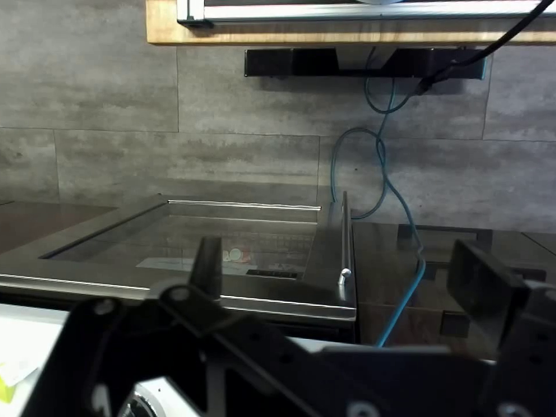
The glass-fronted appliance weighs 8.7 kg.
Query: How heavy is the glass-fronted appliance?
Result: 8.7 kg
Query: camera to the spot at (323, 367) distance pls
Roughly is fine.
Result: 80mm
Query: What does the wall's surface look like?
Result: It has large grey tiles with a mottled, streaky pattern and thin seams.
Query: How far off is the appliance door at (251, 231) from whoever took this picture? Roughly is fine.
Result: 1082mm
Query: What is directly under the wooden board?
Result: A long black bar.
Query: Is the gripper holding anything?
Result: No, nothing can be seen held between its black jaws.
